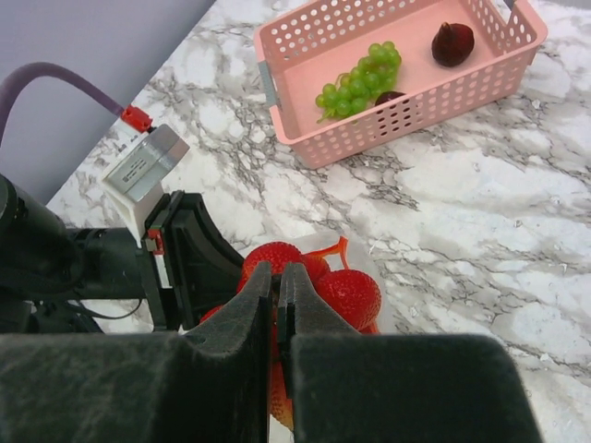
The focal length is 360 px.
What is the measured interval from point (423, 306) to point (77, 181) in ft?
2.000

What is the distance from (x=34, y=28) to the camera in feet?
1.768

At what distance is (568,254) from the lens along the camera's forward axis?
0.357m

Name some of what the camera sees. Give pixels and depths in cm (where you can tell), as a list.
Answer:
- dark red fruit [454, 43]: 44.3 cm
- red strawberries [345, 293]
- pink basket [398, 114]: 41.4 cm

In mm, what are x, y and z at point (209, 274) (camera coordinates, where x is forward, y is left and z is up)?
(278, 67, -39)

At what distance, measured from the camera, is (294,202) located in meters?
0.481

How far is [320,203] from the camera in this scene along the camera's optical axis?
1.536ft

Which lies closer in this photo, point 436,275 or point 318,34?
point 436,275

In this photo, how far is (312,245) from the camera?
451 mm

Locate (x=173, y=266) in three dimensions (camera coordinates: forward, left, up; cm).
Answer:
(25.2, 8.6, -3.0)

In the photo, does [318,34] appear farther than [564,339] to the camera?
Yes

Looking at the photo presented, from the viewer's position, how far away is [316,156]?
1.485ft

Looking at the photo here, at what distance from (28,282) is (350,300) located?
0.215 meters

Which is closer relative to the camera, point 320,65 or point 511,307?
point 511,307

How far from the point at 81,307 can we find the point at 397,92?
53.4 cm

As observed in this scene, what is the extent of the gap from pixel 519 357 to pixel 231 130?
46.9 cm

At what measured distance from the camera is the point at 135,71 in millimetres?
678

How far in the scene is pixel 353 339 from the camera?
34 millimetres
